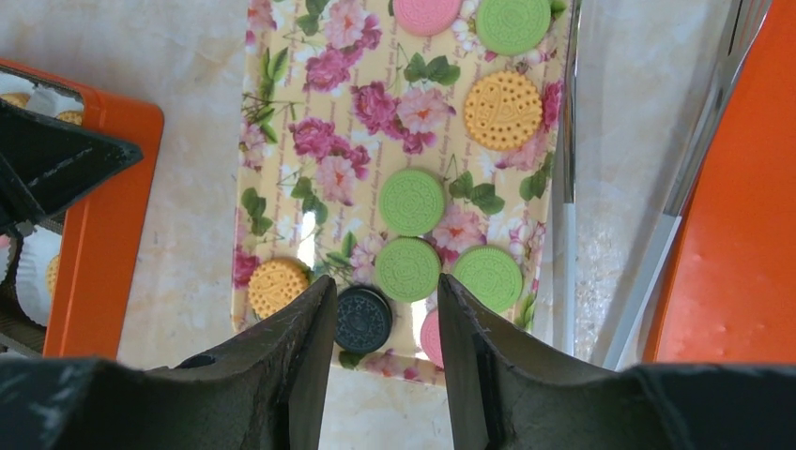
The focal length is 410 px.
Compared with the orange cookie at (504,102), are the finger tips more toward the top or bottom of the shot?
The finger tips are nearer the bottom of the shot than the orange cookie at (504,102).

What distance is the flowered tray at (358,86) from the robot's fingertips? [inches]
It's 7.0 in.

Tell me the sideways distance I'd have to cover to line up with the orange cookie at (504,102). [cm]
Close to 7.0 cm right.

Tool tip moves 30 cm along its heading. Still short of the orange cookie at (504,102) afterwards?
no

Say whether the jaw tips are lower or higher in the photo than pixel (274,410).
The jaw tips are higher in the photo.

